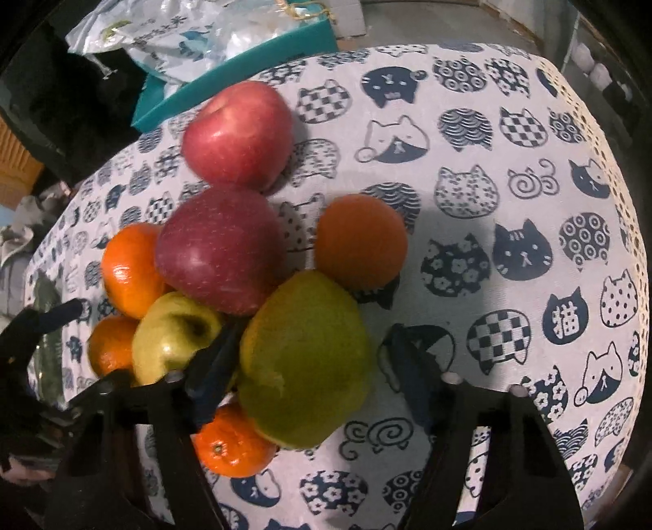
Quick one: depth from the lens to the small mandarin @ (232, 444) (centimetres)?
9.7cm
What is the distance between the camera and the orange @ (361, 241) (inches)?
4.0in
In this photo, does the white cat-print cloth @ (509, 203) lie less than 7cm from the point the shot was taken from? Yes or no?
no
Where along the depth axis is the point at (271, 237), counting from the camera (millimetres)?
105mm
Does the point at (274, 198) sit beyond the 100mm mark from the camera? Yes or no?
yes
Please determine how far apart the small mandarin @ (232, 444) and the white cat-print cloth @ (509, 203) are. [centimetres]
20.2cm
